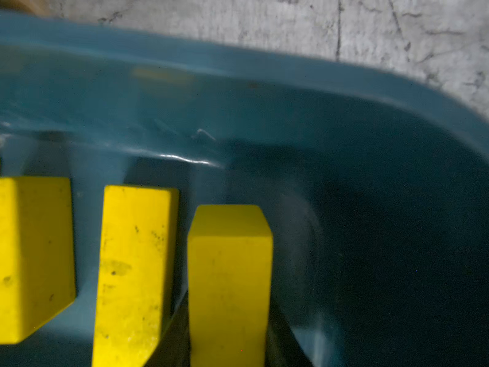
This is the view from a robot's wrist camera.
> how much do we translate the arm in the plane perpendicular to the gripper's axis to target the yellow bar near (228, 280)
(Unit: millimetres) Format: JSON Positive means left and down.
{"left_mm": 0, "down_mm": -33}
